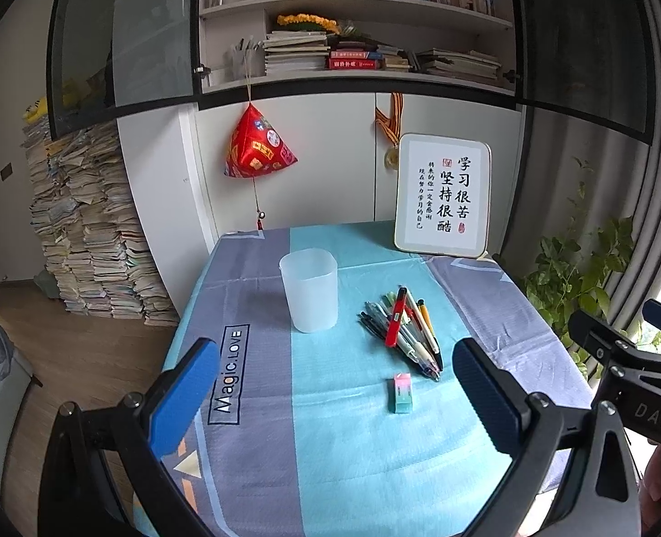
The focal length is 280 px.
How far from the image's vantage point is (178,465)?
212 millimetres

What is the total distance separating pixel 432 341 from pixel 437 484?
0.187 m

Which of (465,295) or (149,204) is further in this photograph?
(149,204)

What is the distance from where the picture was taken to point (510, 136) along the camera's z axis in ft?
2.359

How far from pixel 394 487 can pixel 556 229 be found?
2.962 feet

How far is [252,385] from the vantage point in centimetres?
31.1

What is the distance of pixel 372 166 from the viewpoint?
779 millimetres

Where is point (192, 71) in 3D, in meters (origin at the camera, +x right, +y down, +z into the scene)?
(-0.399, -0.555, 0.570)

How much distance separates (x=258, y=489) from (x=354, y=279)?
1.178ft

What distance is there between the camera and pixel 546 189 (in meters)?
0.713

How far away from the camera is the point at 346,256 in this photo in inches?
21.25

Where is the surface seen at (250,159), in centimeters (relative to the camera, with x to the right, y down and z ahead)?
(-18.9, -25.4, 60.0)

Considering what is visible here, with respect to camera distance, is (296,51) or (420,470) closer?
(420,470)

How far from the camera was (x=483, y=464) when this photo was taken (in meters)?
0.204

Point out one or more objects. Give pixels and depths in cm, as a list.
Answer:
- translucent empty cup [310, 290]: 33.9 cm
- red hanging ornament [257, 146]: 60.6 cm
- pink-and-green eraser [402, 392]: 28.5 cm
- framed calligraphy board [443, 196]: 50.5 cm
- red pen [395, 318]: 36.6 cm

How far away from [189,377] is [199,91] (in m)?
0.830

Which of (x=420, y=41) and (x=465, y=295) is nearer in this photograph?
(x=465, y=295)

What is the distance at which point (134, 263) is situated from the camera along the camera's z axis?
95.3 centimetres
